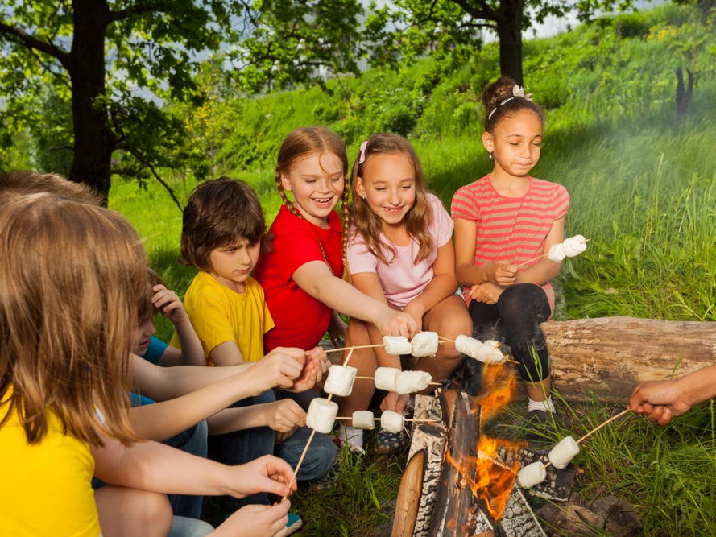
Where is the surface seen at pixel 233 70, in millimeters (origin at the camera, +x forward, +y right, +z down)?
(7716, -1496, -2374)

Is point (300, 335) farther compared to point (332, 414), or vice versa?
point (300, 335)

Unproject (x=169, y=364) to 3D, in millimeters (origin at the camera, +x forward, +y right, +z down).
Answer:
(3085, -903, 459)

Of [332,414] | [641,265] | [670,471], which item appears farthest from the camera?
[641,265]

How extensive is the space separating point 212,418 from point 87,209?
4.06ft

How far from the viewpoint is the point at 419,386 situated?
2473mm

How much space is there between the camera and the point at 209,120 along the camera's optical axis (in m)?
12.6

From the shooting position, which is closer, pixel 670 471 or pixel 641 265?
pixel 670 471

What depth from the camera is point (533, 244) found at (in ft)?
11.3

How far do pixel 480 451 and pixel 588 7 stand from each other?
686cm

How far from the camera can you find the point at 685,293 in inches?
150

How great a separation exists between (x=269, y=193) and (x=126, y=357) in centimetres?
936

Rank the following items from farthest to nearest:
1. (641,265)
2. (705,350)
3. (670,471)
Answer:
(641,265)
(705,350)
(670,471)

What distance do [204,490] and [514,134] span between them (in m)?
2.31

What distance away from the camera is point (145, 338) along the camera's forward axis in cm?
276

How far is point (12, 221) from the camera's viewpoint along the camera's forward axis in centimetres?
157

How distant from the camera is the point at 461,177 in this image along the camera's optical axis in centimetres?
669

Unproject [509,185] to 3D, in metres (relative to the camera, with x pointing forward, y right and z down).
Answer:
(3.48, 0.82, -0.45)

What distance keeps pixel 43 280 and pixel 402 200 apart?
1945mm

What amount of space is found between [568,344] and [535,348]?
0.27 m

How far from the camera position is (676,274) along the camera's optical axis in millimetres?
3932

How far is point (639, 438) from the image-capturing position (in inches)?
110

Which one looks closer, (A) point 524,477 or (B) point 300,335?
(A) point 524,477
